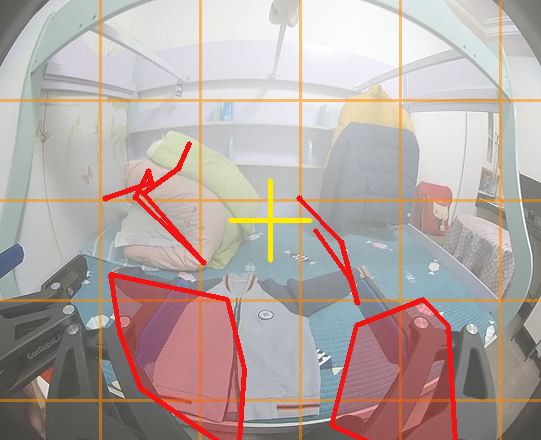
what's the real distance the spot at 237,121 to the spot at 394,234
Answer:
121.1 cm
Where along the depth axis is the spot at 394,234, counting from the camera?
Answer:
121.4 cm
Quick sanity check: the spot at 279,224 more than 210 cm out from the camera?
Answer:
no
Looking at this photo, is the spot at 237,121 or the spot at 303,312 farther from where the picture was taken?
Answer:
the spot at 237,121
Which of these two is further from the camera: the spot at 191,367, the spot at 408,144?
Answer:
the spot at 408,144
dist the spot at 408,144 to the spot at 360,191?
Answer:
38.5 cm
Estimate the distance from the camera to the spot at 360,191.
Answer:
100.7 cm
